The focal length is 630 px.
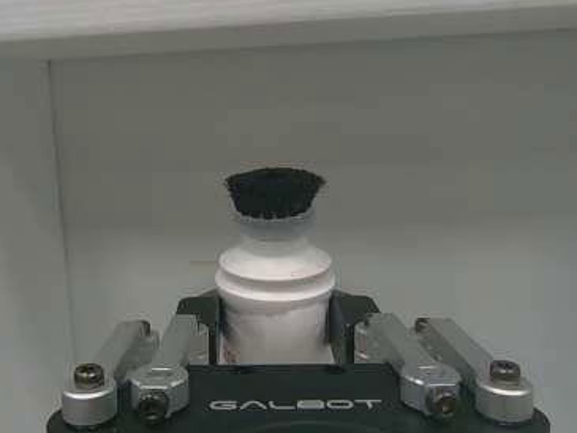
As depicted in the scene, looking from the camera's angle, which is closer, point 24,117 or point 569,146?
point 24,117

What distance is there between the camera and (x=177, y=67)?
271 millimetres

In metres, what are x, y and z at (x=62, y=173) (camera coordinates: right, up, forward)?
(-0.104, 0.020, 0.279)

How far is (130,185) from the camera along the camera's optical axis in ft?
0.924

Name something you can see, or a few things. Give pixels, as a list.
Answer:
- black cap [274, 193]

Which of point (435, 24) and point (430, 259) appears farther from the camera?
point (430, 259)

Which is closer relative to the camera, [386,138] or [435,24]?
[435,24]

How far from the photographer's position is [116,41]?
7.78 inches

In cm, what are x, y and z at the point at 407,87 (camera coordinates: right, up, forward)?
(5.1, 5.6, 27.1)

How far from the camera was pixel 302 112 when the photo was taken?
27.5cm

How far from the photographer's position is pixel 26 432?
24.1cm

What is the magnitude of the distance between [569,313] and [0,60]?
26.1cm

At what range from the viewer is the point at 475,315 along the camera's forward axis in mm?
289

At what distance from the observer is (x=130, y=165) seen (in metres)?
0.280

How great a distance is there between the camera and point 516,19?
206mm

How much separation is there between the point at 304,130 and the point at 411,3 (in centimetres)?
10.9

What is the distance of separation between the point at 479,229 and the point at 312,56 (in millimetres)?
106

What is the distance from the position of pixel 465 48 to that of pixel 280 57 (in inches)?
3.11
